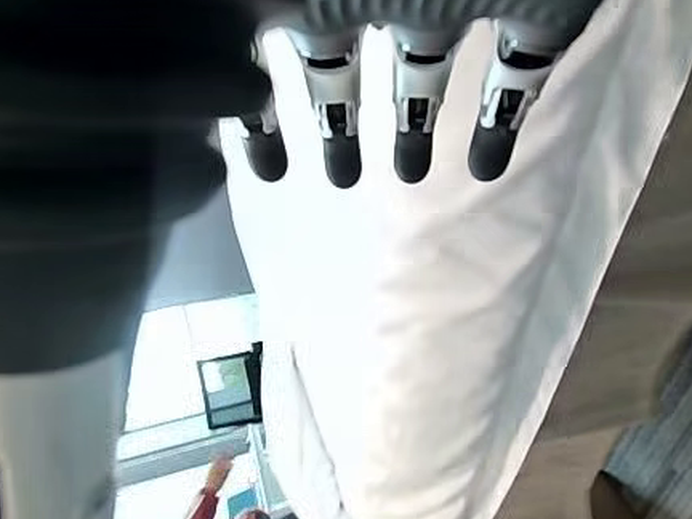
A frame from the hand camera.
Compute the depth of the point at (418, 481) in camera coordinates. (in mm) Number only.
521

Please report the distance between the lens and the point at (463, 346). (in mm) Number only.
396

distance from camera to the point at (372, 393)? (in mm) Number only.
455

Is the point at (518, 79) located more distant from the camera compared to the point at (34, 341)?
yes

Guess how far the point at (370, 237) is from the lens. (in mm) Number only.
359

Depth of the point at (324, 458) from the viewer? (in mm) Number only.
623

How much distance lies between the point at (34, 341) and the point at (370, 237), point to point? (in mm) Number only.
302

